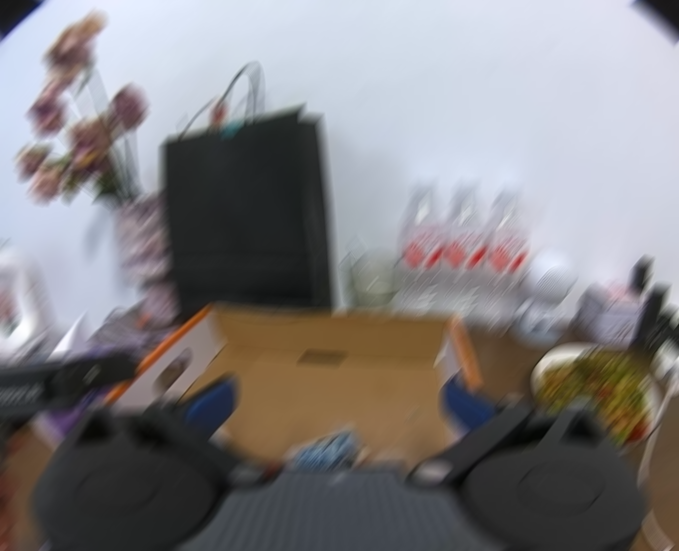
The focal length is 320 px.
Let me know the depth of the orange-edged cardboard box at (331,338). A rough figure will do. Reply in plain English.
The distance from the camera to the orange-edged cardboard box at (331,338) comes out to 40 cm.
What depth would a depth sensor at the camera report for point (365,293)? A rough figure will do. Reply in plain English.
Point (365,293) is at a depth of 47 cm.
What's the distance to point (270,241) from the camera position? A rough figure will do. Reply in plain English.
Looking through the camera, point (270,241) is about 41 cm away.
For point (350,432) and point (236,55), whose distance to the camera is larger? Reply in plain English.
Comparing point (236,55) and point (350,432), the more distant object is point (236,55).
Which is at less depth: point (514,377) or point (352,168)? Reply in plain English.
Between point (352,168) and point (514,377), the nearer to the camera turns out to be point (514,377).
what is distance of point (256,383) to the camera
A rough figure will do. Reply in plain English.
The camera depth at point (256,383) is 38 cm.
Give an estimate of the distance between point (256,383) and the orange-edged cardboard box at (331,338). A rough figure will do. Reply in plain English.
A straight line from point (256,383) to the orange-edged cardboard box at (331,338) would be 11 cm long.
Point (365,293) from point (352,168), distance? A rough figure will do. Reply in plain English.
Measured in 3D, the distance from point (365,293) to point (352,168) is 20 cm.
